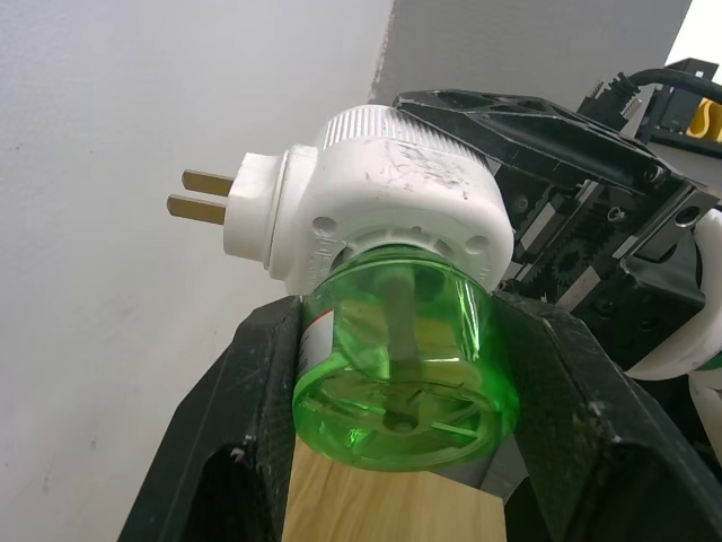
In the real world, how wide is the green liquid bottle in centimeters? Leave out the unit. 3.5
I want to know how far the green liquid bottle is from the camera. Report lengths in centimeters. Leave out the unit. 7.2
